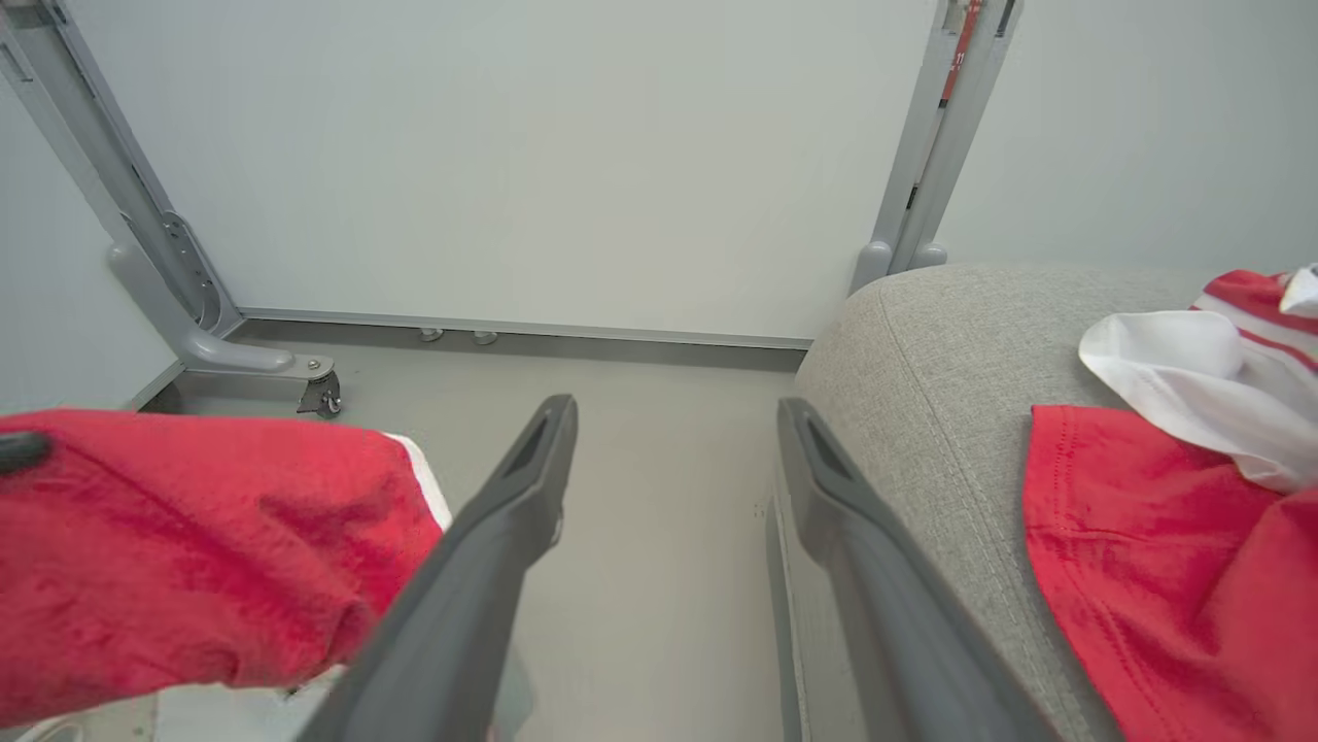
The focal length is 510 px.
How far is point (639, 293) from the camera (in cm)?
73.6
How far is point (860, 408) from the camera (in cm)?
32.8
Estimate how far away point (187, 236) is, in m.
0.739
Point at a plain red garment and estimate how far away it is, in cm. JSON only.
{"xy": [217, 539], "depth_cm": 18.7}
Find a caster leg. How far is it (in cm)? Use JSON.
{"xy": [322, 400], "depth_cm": 72.8}
